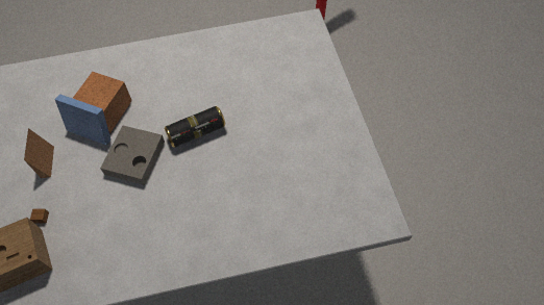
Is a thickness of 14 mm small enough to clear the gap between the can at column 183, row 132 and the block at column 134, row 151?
No.
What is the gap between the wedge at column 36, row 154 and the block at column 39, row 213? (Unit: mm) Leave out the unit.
84
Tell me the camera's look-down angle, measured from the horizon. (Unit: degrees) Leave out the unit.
59
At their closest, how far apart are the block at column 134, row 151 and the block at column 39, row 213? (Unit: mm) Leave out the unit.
140
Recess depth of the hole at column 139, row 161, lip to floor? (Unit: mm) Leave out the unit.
18
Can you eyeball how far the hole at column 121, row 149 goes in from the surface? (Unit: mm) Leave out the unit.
7
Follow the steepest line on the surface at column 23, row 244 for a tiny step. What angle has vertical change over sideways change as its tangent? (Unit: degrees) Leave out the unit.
0
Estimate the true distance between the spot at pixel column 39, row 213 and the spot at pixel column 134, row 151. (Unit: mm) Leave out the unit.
239
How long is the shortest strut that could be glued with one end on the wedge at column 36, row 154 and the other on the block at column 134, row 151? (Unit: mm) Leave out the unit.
120
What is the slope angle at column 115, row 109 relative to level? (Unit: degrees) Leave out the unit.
90
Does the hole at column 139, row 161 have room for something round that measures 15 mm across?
Yes.
